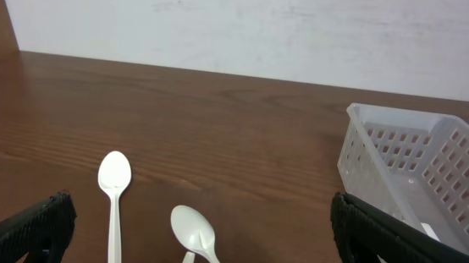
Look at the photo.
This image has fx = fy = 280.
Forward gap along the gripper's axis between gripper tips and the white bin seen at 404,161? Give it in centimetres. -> I'd say 21.1 centimetres.
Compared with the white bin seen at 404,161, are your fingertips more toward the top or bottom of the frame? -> The fingertips are closer to the bottom edge than the white bin seen at 404,161.
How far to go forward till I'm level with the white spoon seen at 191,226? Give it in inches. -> Roughly 4.9 inches ahead of the tips.
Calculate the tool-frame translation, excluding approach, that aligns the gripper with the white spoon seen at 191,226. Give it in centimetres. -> Move 0.8 centimetres left and 15.2 centimetres down.
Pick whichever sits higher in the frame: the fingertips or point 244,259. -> The fingertips are higher in the frame.
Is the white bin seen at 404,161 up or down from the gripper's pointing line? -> It's down in the gripper's frame.
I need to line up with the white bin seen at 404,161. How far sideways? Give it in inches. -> Approximately 10.2 inches right.
